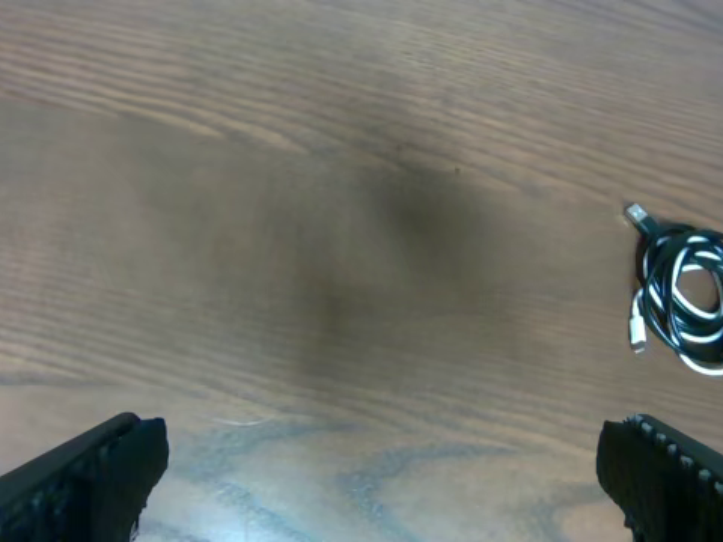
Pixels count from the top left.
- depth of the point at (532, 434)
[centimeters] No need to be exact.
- I'd estimate 30cm.
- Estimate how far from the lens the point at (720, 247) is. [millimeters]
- Approximately 326mm.
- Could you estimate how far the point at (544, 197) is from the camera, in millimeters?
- Depth: 357mm.
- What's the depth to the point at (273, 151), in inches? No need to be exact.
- The camera is 14in from the point at (273, 151).
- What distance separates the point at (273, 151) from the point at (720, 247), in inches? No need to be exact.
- My estimate is 13in.
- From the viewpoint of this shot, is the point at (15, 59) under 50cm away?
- yep
